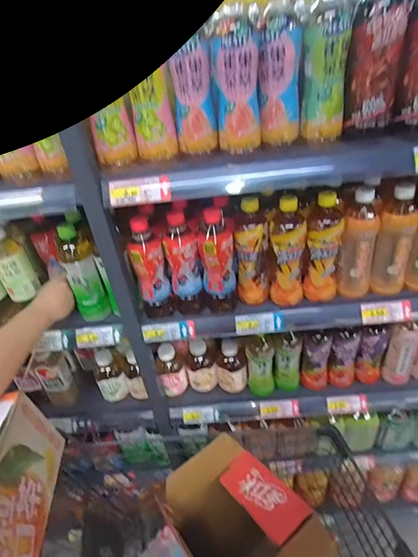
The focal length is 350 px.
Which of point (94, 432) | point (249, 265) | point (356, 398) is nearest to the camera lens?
point (249, 265)

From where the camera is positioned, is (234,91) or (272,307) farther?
(272,307)

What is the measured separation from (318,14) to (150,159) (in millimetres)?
302

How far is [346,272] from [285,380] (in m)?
0.331

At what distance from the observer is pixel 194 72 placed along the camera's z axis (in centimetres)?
49.2

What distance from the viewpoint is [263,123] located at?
54.0 centimetres

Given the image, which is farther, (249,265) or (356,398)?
(356,398)

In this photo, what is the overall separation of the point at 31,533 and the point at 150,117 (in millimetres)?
629

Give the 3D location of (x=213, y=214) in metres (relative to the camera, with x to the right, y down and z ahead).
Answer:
(0.007, -0.110, 0.603)

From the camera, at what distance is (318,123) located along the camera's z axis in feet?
1.723

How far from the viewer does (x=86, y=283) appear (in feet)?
2.220

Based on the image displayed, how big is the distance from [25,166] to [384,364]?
860 mm

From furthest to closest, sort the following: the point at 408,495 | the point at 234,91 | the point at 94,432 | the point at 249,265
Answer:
the point at 408,495 → the point at 94,432 → the point at 249,265 → the point at 234,91

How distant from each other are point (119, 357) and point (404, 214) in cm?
72.8

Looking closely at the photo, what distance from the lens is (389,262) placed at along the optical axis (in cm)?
65.6

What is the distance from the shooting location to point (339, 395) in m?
0.844

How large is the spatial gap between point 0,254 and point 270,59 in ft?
1.868

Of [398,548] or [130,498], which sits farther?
[130,498]

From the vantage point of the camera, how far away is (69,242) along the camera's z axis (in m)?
0.646

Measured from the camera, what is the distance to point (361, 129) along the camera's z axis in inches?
20.66

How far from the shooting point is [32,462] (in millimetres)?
548

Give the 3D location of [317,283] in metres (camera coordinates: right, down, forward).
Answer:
(0.210, 0.009, 0.676)

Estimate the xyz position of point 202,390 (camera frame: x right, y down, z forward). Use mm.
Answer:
(-17, 286, 890)
